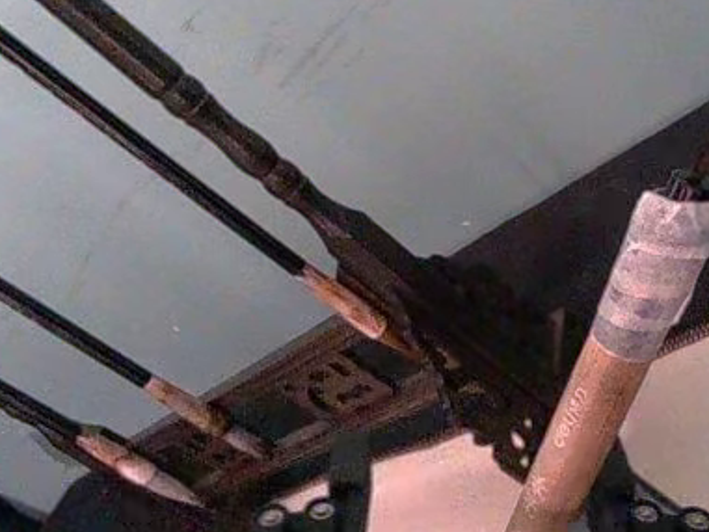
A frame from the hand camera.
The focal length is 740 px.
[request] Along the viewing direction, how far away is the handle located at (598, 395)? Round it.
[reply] 15 cm.
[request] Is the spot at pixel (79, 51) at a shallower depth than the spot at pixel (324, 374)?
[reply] No
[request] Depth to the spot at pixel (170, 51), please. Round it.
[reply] Close to 44 cm.
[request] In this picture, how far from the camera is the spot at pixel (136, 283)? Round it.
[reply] It's roughly 62 cm from the lens.
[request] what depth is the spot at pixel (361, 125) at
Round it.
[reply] It's about 44 cm away.
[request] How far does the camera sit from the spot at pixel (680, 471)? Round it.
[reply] It's about 25 cm away.
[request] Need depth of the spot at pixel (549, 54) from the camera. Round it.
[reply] Roughly 37 cm.
